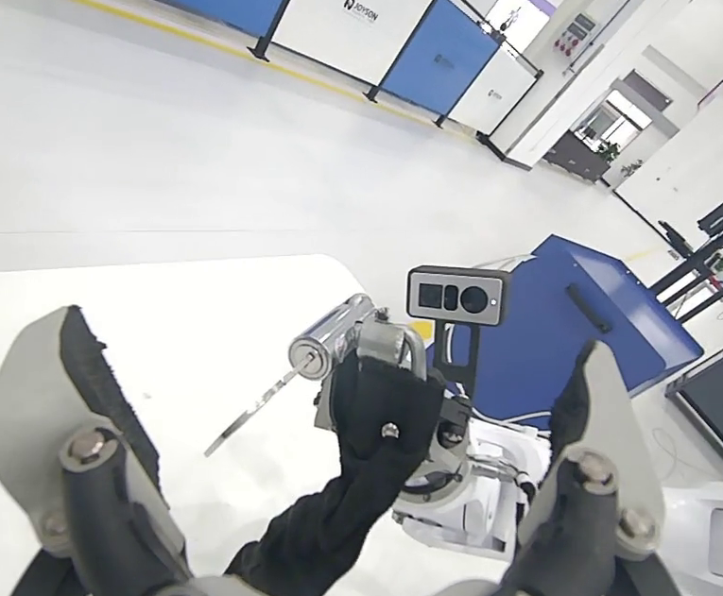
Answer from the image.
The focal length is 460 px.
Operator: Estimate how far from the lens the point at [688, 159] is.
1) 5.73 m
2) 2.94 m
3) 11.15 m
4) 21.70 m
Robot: 1
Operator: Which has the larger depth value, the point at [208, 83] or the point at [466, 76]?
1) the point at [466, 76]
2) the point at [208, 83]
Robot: 1
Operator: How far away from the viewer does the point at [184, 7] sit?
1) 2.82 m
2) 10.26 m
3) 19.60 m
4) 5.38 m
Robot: 1
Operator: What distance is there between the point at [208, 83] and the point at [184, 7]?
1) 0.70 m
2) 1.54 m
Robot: 1
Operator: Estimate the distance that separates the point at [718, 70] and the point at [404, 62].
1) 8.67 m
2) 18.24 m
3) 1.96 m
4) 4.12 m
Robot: 4
